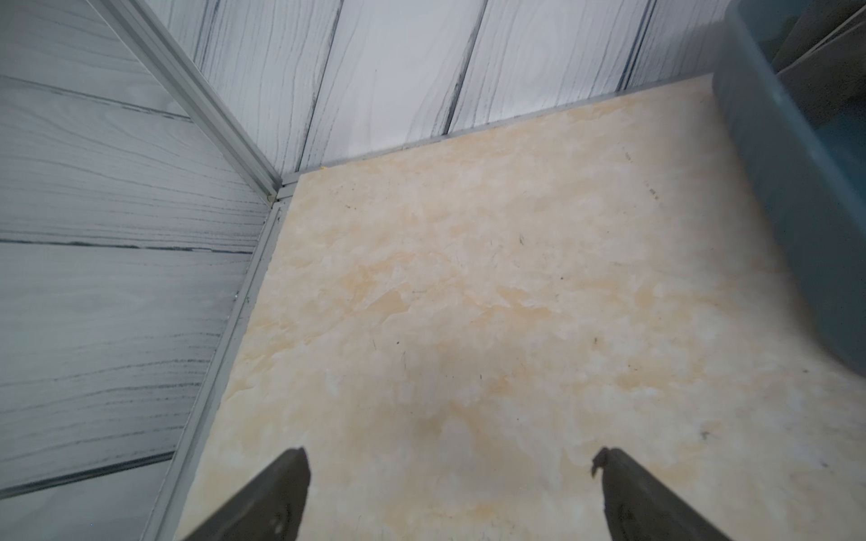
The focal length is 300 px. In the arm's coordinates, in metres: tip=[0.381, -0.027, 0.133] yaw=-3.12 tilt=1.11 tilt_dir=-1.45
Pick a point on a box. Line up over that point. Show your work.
Box: at (797, 211)
Going straight down, the gripper lands at: (482, 490)
Gap right in the image ≈ 0.213 m
Gap up in the image ≈ 0.131 m
Image right, in the arm's axes = (cos(yaw), sin(yaw)) = (cos(-3.12), sin(-3.12)) = (-1.000, -0.022)
Image up, in the arm's axes = (-sin(yaw), cos(yaw)) = (0.022, -1.000)
Move = gap right × image right + gap up × image up = 0.213 × (-1.000, -0.022) + 0.131 × (0.022, -1.000) = (-0.210, -0.136) m
Goal = tip + move = (0.381, -0.027) + (-0.210, -0.136) = (0.171, -0.163) m
Length of the move = √((-0.210)² + (-0.136)²) = 0.250 m
Lined up before moving (within 0.02 m)? 0.250 ≥ 0.02, so no
